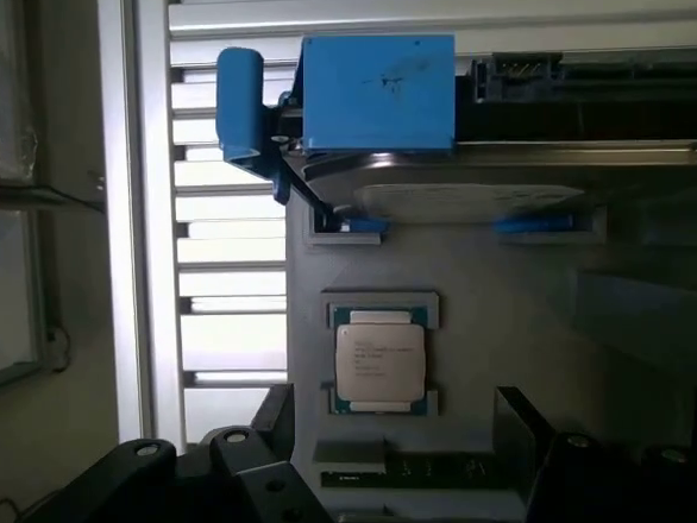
How far does the cpu at pixel 378,361 lie from the point of view of this shot? (Unit: mm) Digits only.
Answer: 222
what is distance of point 615,237 to the camera
(Unit: mm) Digits only.
Answer: 225
In this picture, how far from the camera is the upright hard drive at pixel 497,183? (Unit: mm) Digits only.
Answer: 108
Under 70 mm from the camera, point 429,202?
Answer: no
Depth to point 376,108, please. (Unit: mm) Digits only.
Answer: 79
Give me the depth of point 20,71. (Unit: mm) Digits only.
Answer: 993
So how far away from us is point 251,4 in this picture? (Unit: mm) Digits only.
Answer: 238
Depth of point 591,290 from the viewer? (Unit: mm) Digits only.
Answer: 211
